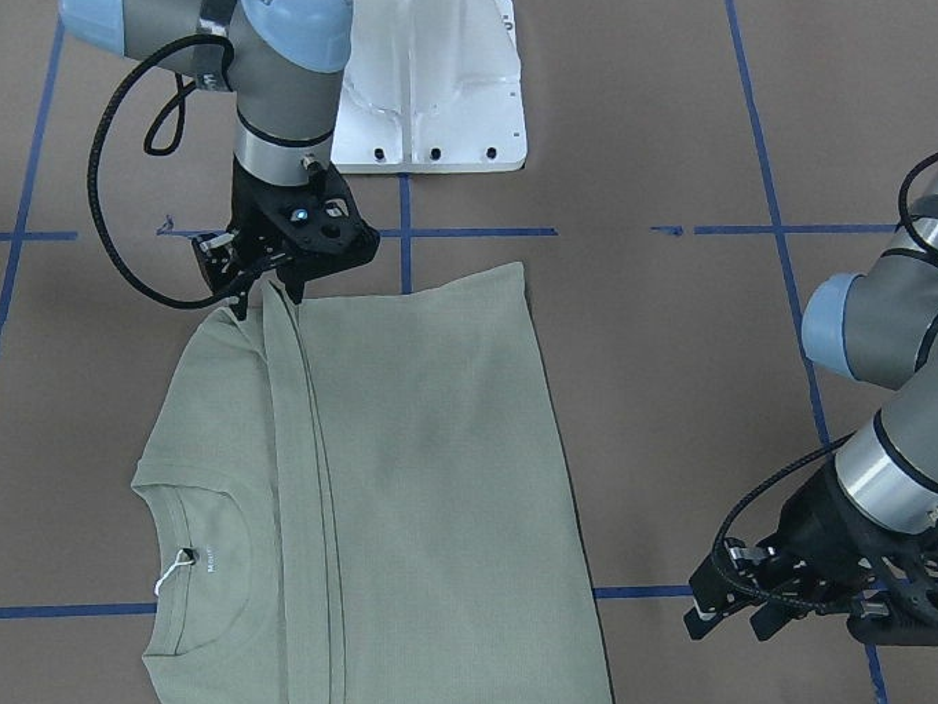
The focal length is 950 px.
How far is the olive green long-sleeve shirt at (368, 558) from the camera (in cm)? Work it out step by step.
Edge pixels: (141, 584), (595, 533)
Actual size ~ 40.2 cm
Apparent size = sqrt((595 - 141)**2 + (584 - 533)**2) = 457 px
Distance = focal length * actual size / apparent size = 950 * 40.2 / 457 = 83.6 cm
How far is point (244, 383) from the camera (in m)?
0.913
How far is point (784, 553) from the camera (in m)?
0.654
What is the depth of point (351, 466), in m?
0.883
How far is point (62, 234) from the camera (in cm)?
97.5
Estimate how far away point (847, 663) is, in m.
0.829
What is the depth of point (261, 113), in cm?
68.8
